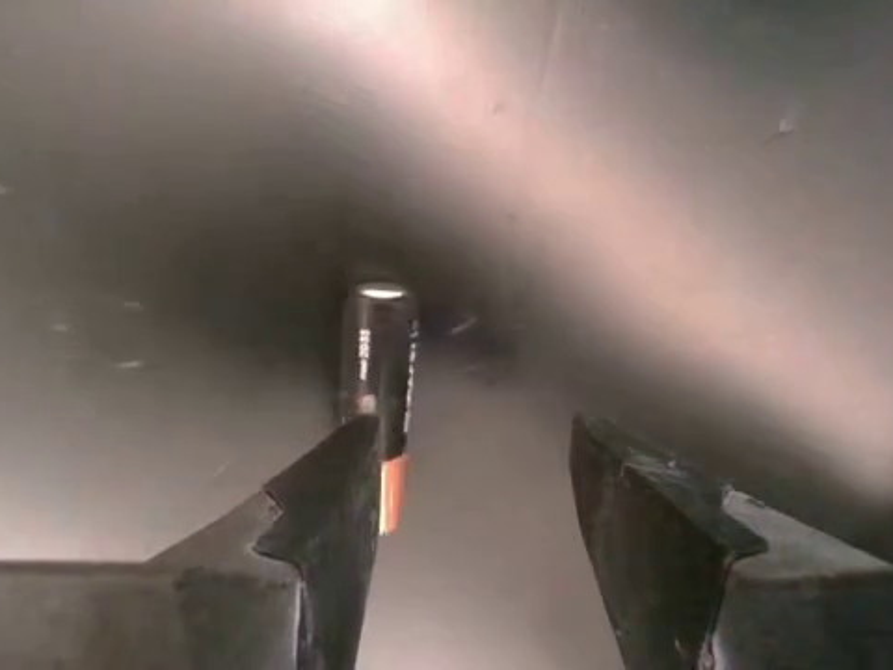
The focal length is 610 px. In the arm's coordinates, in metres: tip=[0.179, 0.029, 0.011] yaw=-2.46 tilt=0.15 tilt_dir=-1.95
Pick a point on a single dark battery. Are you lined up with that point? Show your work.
Single dark battery: at (376, 363)
Spot straight below the gripper: (448, 401)
Gap right in the picture ≈ -0.015 m
Gap up in the picture ≈ 0.011 m
Picture right, in the arm's axes = (cos(yaw), sin(yaw)) = (cos(-2.46), sin(-2.46)) = (-0.777, -0.630)
Picture up, in the arm's axes = (-sin(yaw), cos(yaw)) = (0.630, -0.777)
Move = gap right × picture right + gap up × picture up = -0.015 × (-0.777, -0.630) + 0.011 × (0.630, -0.777) = (0.019, 0.001) m
Target = tip + move = (0.179, 0.029) + (0.019, 0.001) = (0.198, 0.030) m
Distance to move = √(0.019² + 0.001²) = 0.019 m
Lined up (within 0.02 m)? 0.019 < 0.02, so yes
